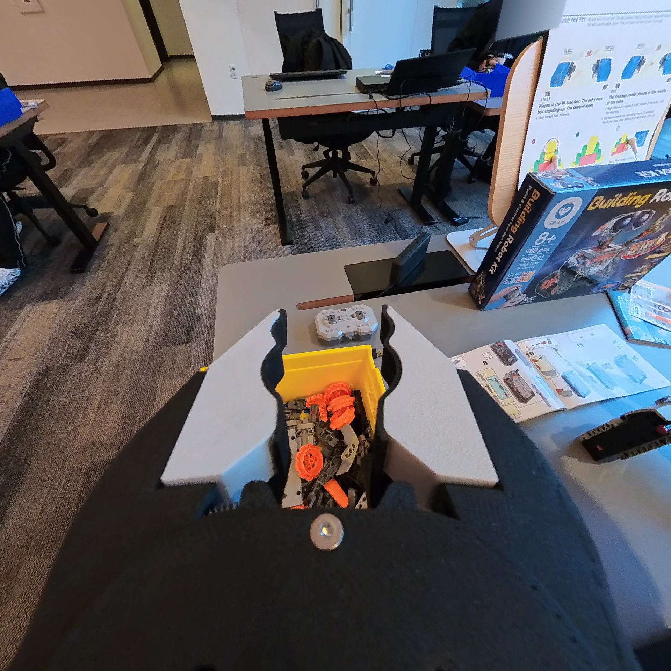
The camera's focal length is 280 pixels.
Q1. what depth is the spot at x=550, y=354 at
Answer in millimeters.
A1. 458

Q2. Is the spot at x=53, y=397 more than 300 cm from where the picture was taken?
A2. nope

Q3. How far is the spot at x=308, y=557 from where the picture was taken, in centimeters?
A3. 4.7

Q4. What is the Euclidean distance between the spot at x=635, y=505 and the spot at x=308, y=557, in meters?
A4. 0.486

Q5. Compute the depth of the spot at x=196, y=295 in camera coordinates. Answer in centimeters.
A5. 160.5

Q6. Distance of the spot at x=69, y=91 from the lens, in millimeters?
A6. 4734

